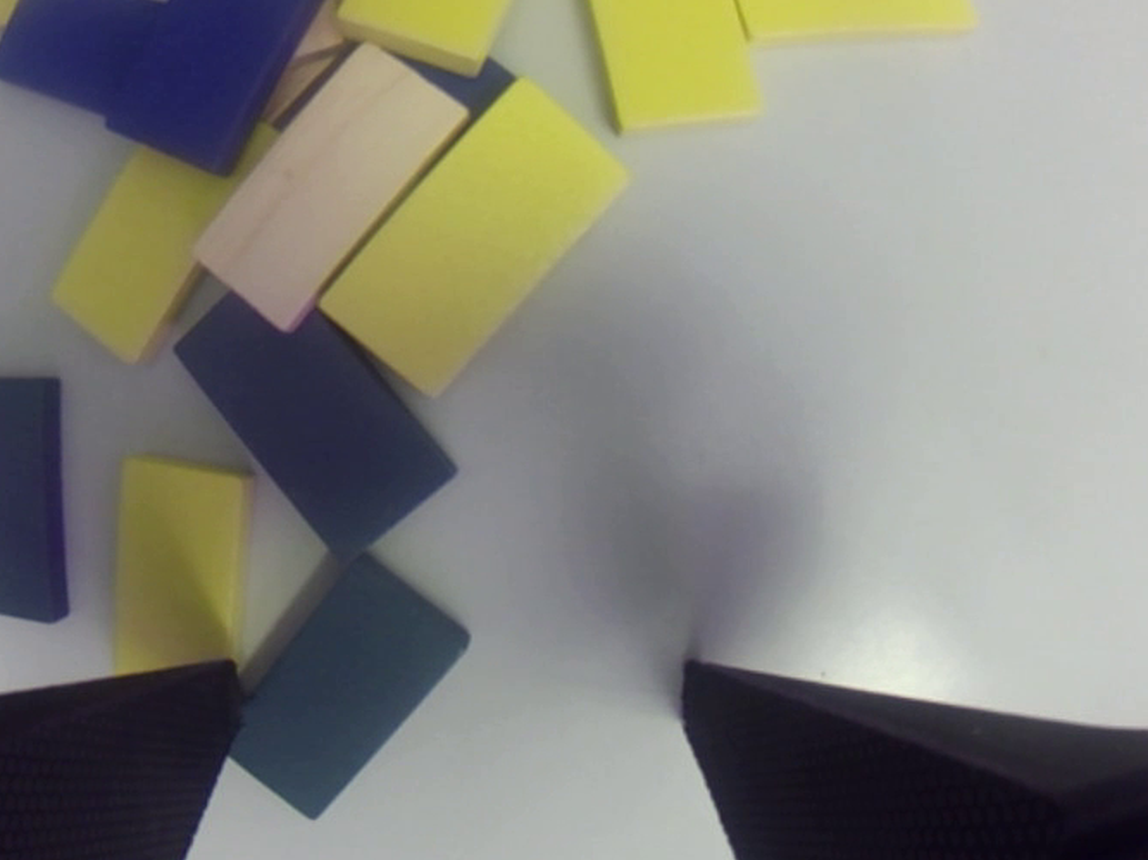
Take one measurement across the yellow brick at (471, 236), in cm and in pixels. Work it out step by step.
Actual size: about 2.1 cm
Edge pixels: (417, 187), (531, 289)
Size in pixels = sqrt((531 - 417)^2 + (289 - 187)^2) = 153 px
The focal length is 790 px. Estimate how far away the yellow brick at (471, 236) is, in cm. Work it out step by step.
Distance from the camera = focal length * actual size / size in pixels = 790 * 2.1 / 153 = 10.8 cm
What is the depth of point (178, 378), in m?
0.117
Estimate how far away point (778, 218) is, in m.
0.104
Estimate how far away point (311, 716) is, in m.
0.118
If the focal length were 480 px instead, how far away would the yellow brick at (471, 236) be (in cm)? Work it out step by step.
Distance from the camera = focal length * actual size / size in pixels = 480 * 2.1 / 153 = 6.6 cm
